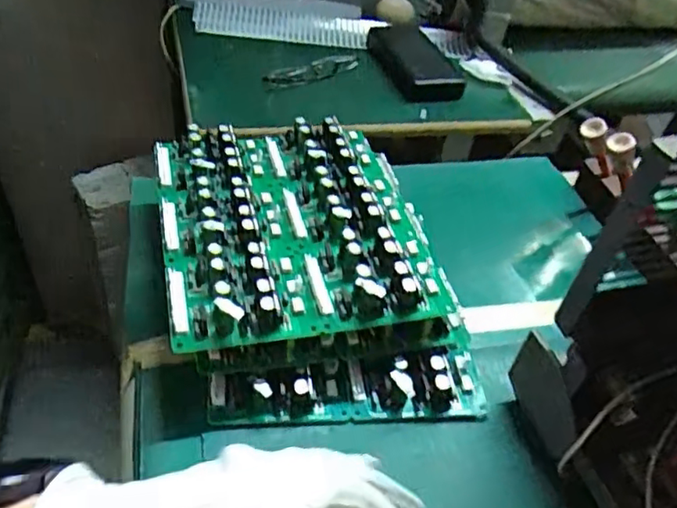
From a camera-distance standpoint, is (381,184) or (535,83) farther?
(535,83)

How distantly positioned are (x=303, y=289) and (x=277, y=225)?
6.5 centimetres

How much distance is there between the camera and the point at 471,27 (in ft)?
2.753

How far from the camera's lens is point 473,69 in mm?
800

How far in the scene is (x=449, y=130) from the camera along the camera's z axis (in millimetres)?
693

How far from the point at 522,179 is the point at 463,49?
1.262 feet

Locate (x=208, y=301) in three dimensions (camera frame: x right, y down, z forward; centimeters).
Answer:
(-7.9, 2.9, 36.3)

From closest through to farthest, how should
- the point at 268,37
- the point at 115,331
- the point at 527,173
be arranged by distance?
the point at 527,173 → the point at 268,37 → the point at 115,331

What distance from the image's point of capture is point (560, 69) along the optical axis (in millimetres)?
925

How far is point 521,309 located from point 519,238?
13.0 cm

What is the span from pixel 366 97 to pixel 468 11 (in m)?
0.232

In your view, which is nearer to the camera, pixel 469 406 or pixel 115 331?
pixel 469 406

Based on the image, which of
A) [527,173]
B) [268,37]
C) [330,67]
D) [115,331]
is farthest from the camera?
[115,331]

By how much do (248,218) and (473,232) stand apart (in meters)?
0.262

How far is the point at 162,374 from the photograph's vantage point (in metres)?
0.394

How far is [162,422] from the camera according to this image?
1.247 ft

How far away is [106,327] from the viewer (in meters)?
1.135

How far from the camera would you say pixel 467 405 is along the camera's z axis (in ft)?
1.301

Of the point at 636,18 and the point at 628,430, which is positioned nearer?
the point at 628,430

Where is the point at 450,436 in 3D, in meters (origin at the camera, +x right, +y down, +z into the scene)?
(0.069, 0.113, 0.388)

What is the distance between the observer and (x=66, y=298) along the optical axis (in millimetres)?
1150

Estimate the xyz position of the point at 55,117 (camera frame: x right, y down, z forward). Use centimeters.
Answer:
(-45.3, -21.8, 92.7)

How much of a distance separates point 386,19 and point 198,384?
661 millimetres
